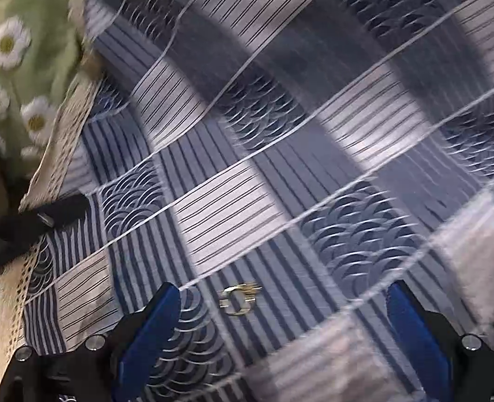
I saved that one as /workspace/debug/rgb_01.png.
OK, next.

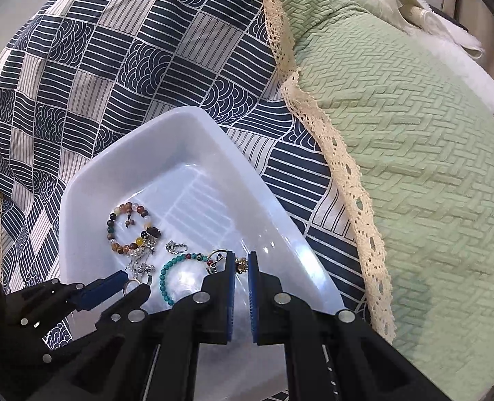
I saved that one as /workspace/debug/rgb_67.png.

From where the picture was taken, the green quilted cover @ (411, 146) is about 15 cm away.
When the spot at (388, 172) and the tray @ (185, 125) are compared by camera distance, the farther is the tray @ (185, 125).
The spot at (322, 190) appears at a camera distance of 20 cm.
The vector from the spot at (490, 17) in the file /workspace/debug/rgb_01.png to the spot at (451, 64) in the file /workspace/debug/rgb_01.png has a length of 6 cm.
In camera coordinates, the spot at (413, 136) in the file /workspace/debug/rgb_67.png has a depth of 15 cm.
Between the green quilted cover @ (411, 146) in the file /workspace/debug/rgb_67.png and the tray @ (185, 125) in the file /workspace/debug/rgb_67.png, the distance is 24 cm.
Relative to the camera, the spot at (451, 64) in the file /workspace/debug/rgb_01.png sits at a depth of 16 cm.
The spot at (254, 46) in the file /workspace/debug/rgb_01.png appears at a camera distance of 22 cm.
